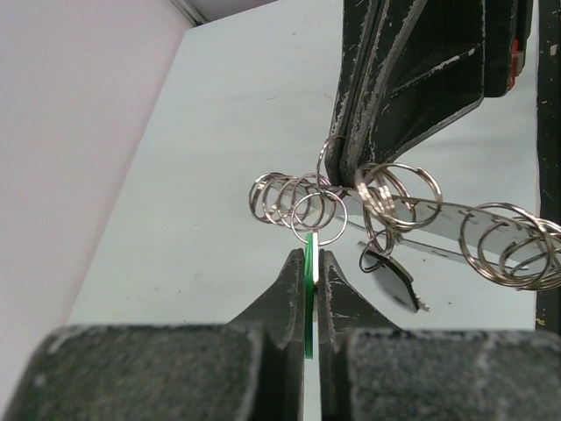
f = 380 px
How much farther pixel (x=217, y=119) is than pixel (x=510, y=300) from the camera: 14 in.
The segment joining pixel (x=510, y=300) and pixel (x=113, y=122) has a length of 29 in.
The photo places pixel (x=147, y=294) at a depth of 24 in.
